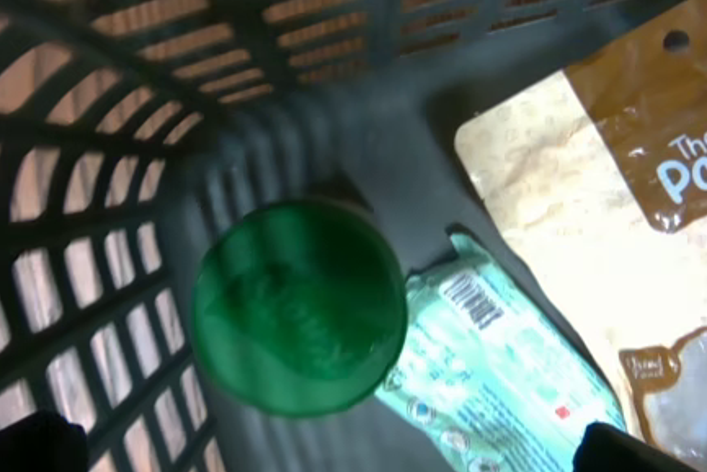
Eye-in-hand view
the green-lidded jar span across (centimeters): 6.5
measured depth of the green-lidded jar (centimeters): 16.1
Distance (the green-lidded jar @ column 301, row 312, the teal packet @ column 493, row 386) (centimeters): 11.3
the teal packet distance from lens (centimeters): 23.0
